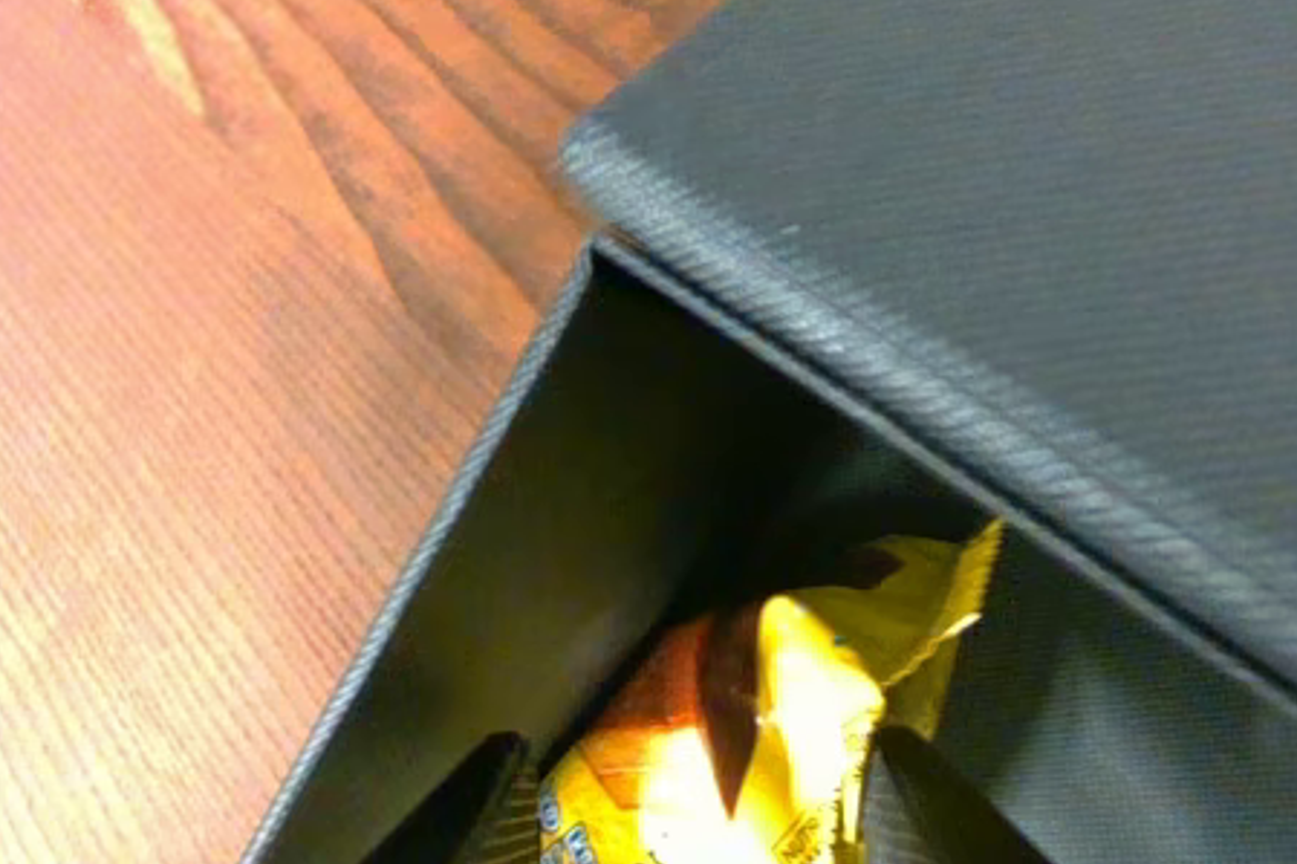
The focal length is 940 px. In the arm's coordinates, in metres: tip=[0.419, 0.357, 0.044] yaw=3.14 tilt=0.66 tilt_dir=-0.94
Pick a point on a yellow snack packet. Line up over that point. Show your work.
Yellow snack packet: at (706, 790)
Where the gripper would land: (733, 775)
Gap right in the picture ≈ -0.003 m
Gap up in the picture ≈ -0.002 m
Picture right, in the arm's axes = (cos(yaw), sin(yaw)) = (cos(3.14), sin(3.14)) = (-1.000, 0.002)
Picture up, in the arm's axes = (-sin(yaw), cos(yaw)) = (-0.002, -1.000)
Move = gap right · picture right + gap up · picture up = -0.003 · (-1.000, 0.002) + (-0.002) · (-0.002, -1.000) = (0.003, 0.002) m
Target = tip + move = (0.419, 0.357) + (0.003, 0.002) = (0.422, 0.359) m
Distance to move = √(0.003² + 0.002²) = 0.004 m
Lined up before moving (within 0.02 m)? 0.004 < 0.02, so yes
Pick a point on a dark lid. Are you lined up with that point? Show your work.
Dark lid: at (1162, 203)
Where the gripper would land: (733, 775)
Gap right in the picture ≈ 0.044 m
Gap up in the picture ≈ 0.046 m
Picture right, in the arm's axes = (cos(yaw), sin(yaw)) = (cos(3.14), sin(3.14)) = (-1.000, 0.002)
Picture up, in the arm's axes = (-sin(yaw), cos(yaw)) = (-0.002, -1.000)
Move = gap right · picture right + gap up · picture up = 0.044 · (-1.000, 0.002) + 0.046 · (-0.002, -1.000) = (-0.044, -0.046) m
Target = tip + move = (0.419, 0.357) + (-0.044, -0.046) = (0.375, 0.311) m
Distance to move = √((-0.044)² + (-0.046)²) = 0.064 m
Lined up (within 0.02 m)? 0.064 ≥ 0.02, so no
